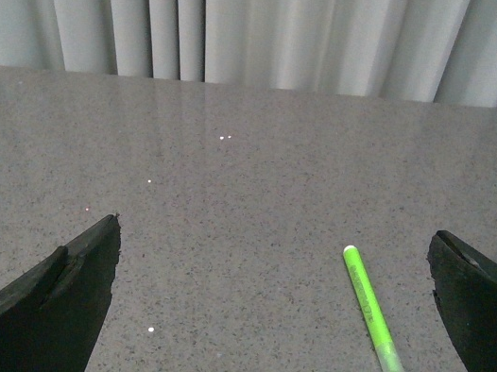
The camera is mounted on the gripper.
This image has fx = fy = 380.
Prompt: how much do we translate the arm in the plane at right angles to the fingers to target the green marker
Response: 4.1 in right, then 8.1 in down.

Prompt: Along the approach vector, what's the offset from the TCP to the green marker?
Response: ~5.0 in.

